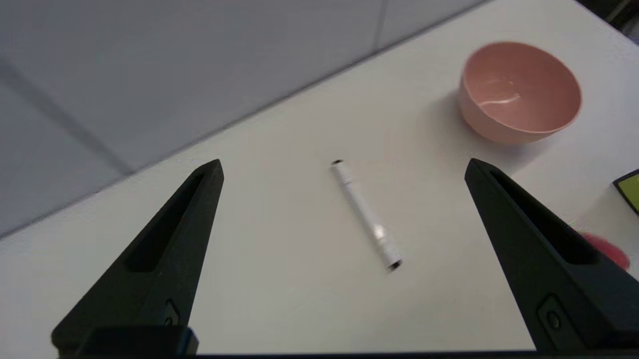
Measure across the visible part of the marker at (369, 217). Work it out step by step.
True size ≈ 15.8 cm
Edges: (335, 161), (398, 266)
Size in the image = √((398 - 335)² + (266 - 161)²) = 122 px
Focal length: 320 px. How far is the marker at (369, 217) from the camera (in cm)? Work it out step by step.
Depth = focal length · true size / size in the image = 320 · 15.8 / 122 = 41.4 cm
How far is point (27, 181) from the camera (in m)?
0.361
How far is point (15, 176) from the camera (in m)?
0.347
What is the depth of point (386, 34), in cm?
51.0
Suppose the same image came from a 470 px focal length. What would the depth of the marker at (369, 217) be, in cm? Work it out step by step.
Depth = focal length · true size / size in the image = 470 · 15.8 / 122 = 60.9 cm
